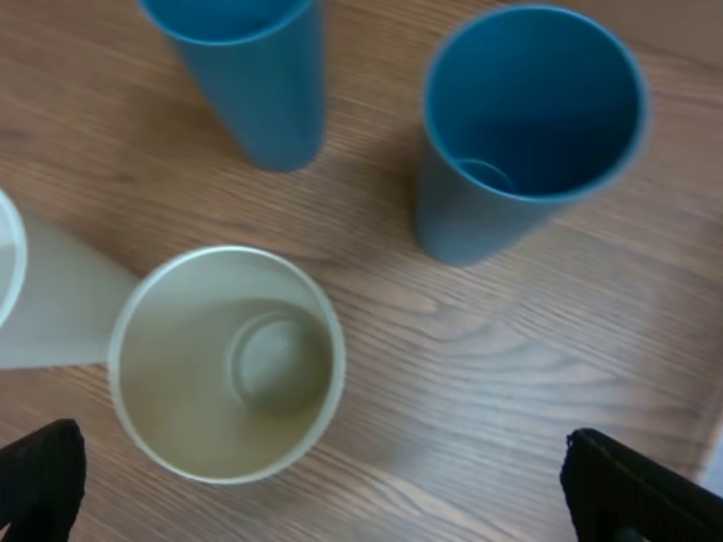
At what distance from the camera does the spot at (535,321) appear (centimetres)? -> Close to 35.5cm.
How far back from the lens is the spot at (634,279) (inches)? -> About 14.2in.
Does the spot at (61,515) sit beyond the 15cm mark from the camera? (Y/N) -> N
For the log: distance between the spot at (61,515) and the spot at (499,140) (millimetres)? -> Estimated: 302mm.
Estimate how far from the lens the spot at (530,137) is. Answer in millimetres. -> About 297mm from the camera.
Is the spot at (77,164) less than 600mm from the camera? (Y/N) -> Y
